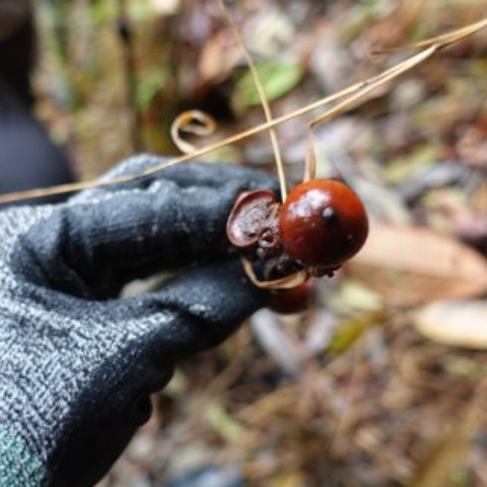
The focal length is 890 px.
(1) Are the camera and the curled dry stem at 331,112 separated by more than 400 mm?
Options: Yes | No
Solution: No
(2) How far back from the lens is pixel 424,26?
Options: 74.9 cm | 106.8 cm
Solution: 74.9 cm
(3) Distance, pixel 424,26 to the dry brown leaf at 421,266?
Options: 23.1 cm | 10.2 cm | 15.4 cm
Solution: 23.1 cm
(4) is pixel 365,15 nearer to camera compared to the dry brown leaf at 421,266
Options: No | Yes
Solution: No
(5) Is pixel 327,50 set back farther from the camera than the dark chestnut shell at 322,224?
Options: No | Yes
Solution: Yes
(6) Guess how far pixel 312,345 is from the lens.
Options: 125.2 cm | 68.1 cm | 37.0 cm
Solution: 68.1 cm
